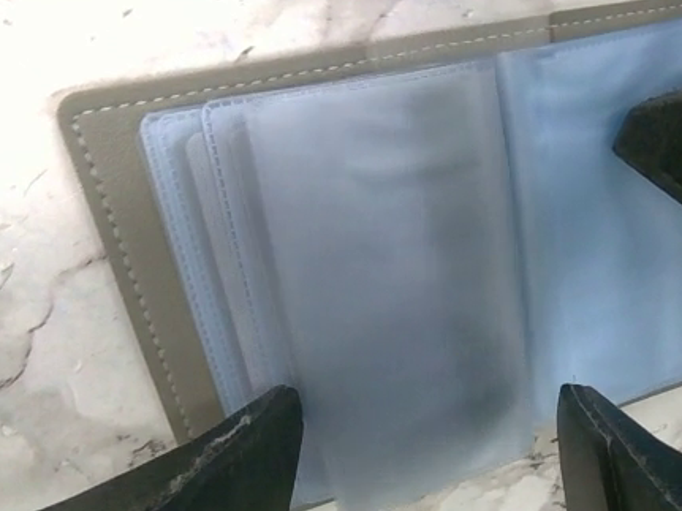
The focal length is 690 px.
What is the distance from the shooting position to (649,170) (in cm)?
14.5

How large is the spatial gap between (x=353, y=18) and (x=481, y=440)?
0.108 meters

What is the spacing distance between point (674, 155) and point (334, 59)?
0.246ft

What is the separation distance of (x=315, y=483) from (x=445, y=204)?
76 millimetres

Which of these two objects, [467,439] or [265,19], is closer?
[265,19]

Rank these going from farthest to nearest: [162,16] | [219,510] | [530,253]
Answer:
[530,253] → [162,16] → [219,510]

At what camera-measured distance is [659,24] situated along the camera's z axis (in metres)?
0.160

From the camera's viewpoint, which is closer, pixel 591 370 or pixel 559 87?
pixel 559 87

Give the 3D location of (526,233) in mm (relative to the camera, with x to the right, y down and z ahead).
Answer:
(45, -6, 164)

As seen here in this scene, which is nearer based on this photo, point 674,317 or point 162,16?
point 162,16

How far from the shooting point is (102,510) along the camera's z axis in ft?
0.276

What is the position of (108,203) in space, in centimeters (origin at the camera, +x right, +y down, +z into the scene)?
(-4.5, -1.0, 14.6)

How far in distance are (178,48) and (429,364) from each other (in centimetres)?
8.8

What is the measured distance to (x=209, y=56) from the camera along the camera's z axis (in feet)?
0.470

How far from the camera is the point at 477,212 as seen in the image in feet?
0.523

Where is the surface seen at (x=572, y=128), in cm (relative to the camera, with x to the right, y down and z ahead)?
(5.5, -3.0, 15.9)

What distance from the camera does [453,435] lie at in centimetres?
17.4

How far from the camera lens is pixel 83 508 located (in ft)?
0.279

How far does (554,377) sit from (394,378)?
4.6 centimetres

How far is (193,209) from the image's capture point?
14.9 centimetres

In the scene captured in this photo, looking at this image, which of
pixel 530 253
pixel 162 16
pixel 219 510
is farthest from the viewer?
pixel 530 253

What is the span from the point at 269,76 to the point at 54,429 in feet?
0.285

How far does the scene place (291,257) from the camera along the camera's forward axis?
0.154m
